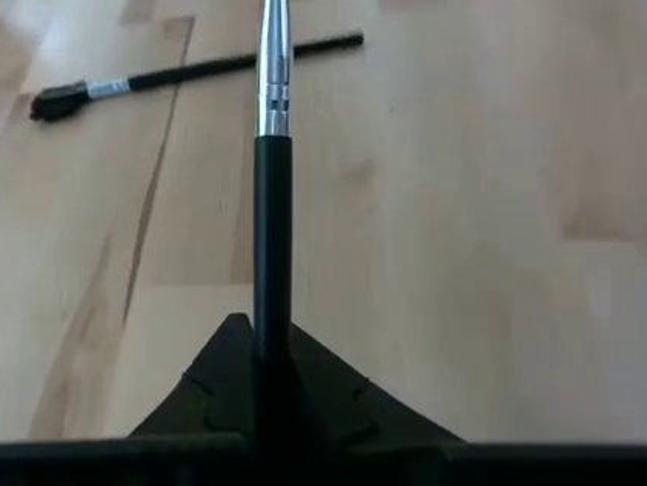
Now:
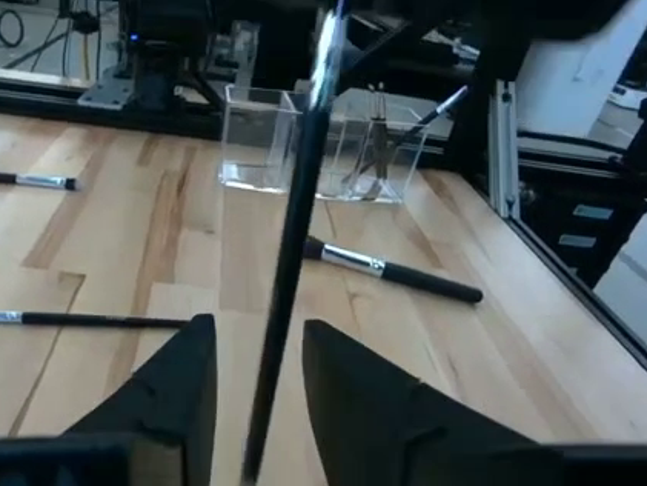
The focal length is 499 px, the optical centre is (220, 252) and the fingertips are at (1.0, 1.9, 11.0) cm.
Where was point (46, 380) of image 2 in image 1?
[171, 152]
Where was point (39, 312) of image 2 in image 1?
[149, 73]
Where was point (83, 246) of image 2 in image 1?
out of view
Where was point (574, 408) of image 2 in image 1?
out of view
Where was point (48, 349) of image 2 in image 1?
[167, 115]
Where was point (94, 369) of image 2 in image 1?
[227, 130]
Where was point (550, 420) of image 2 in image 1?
out of view
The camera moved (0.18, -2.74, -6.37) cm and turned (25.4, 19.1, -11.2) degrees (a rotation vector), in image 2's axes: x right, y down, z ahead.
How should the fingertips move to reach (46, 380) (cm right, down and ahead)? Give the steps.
In image 1: (171, 152)
Lens distortion: small
Corrected for the turn = (171, 152) rotated by (-25.4, -19.1, 11.2) degrees = (-12, 352)
Disparity in x = -12 − 46 = -58 px
Pixels from centre = -12 − 220 = -232 px
Depth = (focal length × move right − pixels from centre × move ahead) / disparity = (499 × 0.18 − (-232) × (-6.37)) / (-58) = (89.82 − 1477.84) / (-58) = -1388.02 / (-58) = 23.9 cm
Right of the camera = (x − centre x) × depth / focal length = (46 − 220) × 23.9 / 499 = -8.3 cm
Down from the camera = (y − centre y) × depth / focal length = (380 − 252) × 23.9 / 499 = 6.1 cm
Offset = (right, down, depth) − fingertips = (-8.3, 6.1, 23.9) − (1.0, 1.9, 11.0) = (-9.3, 4.2, 12.9) cm
Between the fingers? no
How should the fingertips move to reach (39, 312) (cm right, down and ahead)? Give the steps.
In image 1: (149, 73)
Lens distortion: small
Corrected for the turn = (149, 73) rotated by (-25.4, -19.1, 11.2) degrees = (-10, 269)
Disparity in x = -10 − 39 = -49 px
Pixels from centre = -10 − 220 = -230 px
Depth = (focal length × move right − pixels from centre × move ahead) / disparity = (499 × 0.18 − (-230) × (-6.37)) / (-49) = (89.82 − 1465.1) / (-49) = -1375.28 / (-49) = 28.1 cm
Right of the camera = (x − centre x) × depth / focal length = (39 − 220) × 28.1 / 499 = -10.2 cm
Down from the camera = (y − centre y) × depth / focal length = (312 − 252) × 28.1 / 499 = 3.4 cm
Offset = (right, down, depth) − fingertips = (-10.2, 3.4, 28.1) − (1.0, 1.9, 11.0) = (-11.2, 1.5, 17.1) cm
Between the fingers? no
